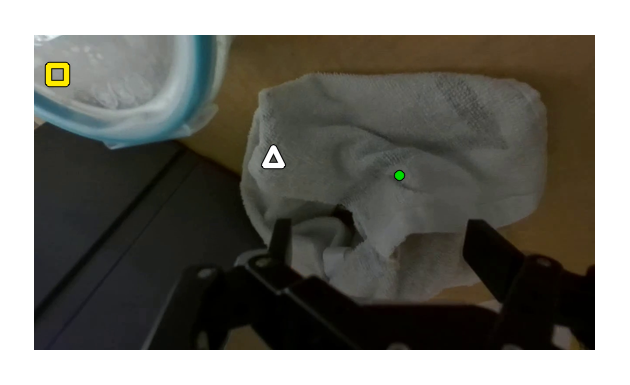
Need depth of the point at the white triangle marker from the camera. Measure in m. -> 0.176 m
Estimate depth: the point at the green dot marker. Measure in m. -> 0.175 m
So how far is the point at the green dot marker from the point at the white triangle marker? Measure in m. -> 0.070 m
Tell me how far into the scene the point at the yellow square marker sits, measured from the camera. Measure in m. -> 0.154 m
